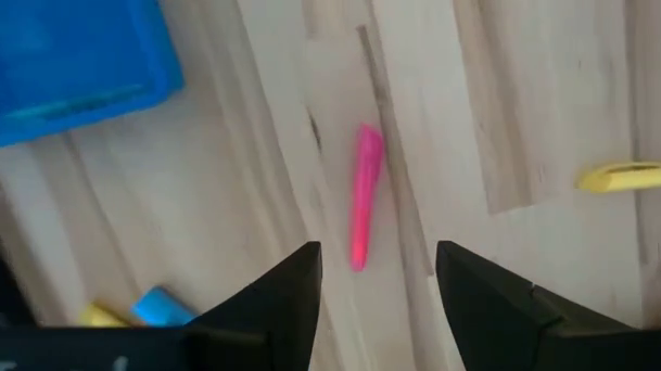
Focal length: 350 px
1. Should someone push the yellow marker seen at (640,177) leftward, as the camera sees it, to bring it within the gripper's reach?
yes
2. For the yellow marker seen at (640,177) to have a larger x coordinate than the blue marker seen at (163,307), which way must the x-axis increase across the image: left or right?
right
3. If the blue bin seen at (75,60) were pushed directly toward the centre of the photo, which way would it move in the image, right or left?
right
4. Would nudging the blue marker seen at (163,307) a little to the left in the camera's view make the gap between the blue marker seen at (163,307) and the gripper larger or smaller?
larger
